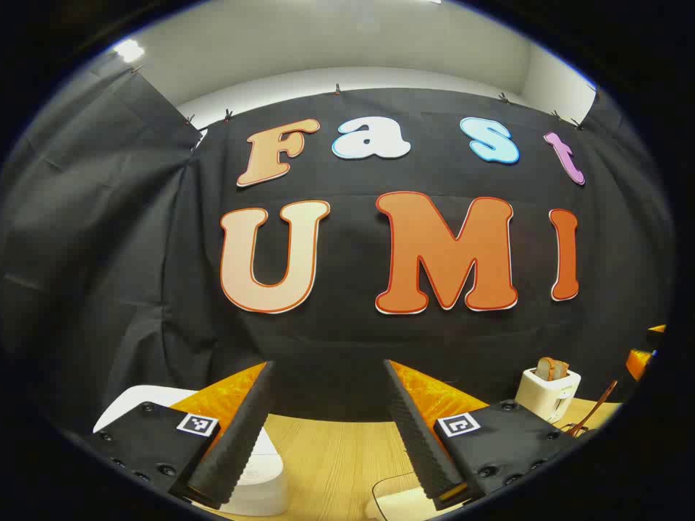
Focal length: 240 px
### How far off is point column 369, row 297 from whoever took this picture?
~20.7 in

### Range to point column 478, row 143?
~20.8 in

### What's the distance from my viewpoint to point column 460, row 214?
~20.0 in

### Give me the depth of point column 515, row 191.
~19.1 in

